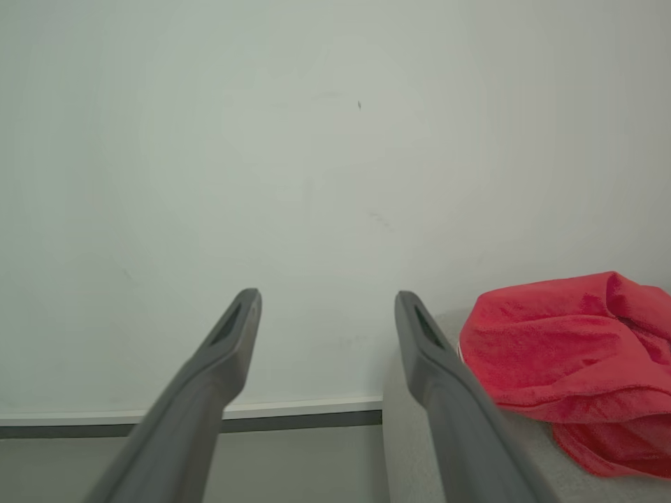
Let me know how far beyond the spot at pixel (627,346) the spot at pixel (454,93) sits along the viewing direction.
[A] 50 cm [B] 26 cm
[B] 26 cm
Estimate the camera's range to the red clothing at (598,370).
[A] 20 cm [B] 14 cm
[A] 20 cm
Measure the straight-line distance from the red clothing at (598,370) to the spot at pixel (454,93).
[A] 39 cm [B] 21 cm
[A] 39 cm
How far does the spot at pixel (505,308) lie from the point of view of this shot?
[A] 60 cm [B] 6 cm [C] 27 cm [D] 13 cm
[C] 27 cm
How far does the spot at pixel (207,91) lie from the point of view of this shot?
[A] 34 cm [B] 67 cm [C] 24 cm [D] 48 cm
[D] 48 cm
